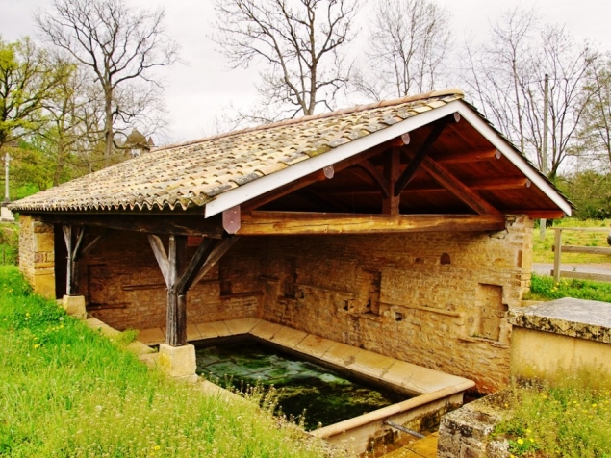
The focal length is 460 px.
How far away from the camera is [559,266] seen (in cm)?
784

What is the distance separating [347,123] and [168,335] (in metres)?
3.13

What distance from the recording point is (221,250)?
14.3 ft

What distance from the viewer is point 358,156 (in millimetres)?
4895

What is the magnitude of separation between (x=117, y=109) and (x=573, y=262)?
1875 cm

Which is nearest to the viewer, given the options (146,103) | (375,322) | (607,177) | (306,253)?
(375,322)

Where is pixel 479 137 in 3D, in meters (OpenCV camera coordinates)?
(2.07, -1.09, 5.57)

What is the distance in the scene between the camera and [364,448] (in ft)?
18.9

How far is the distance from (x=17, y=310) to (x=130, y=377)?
3.73 meters

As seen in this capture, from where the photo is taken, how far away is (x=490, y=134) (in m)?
5.47

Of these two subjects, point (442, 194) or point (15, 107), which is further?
point (15, 107)

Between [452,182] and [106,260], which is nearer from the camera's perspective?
[452,182]

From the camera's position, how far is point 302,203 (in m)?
8.67

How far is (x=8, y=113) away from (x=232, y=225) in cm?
1998

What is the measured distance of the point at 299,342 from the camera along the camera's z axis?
32.6 feet

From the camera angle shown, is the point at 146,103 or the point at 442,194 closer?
the point at 442,194

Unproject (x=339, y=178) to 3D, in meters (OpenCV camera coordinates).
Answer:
(0.50, -0.76, 6.97)

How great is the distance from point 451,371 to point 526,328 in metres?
3.71

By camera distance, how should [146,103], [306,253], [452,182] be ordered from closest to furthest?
[452,182] → [306,253] → [146,103]

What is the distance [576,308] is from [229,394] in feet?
11.3

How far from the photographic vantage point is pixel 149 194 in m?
4.49

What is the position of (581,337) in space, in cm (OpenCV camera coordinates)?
(220, 86, 375)

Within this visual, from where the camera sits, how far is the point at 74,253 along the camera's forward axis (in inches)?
304
